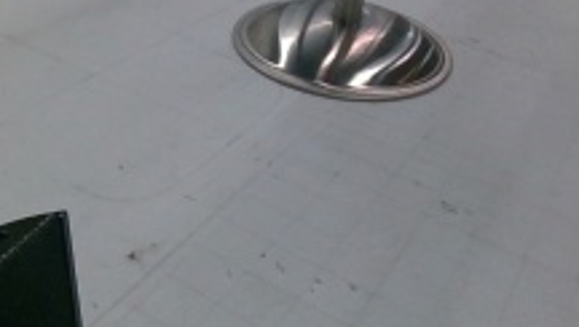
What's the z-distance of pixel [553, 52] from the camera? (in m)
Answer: It's 0.46m away.
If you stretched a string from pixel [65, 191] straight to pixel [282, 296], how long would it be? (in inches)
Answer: Somewhere around 4in.
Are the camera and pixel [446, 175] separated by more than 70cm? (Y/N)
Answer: N
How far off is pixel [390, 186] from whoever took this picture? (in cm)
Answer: Somewhere near 29cm.
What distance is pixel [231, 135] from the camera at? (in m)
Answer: 0.31m or so.
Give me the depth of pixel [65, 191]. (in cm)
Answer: 26cm from the camera.
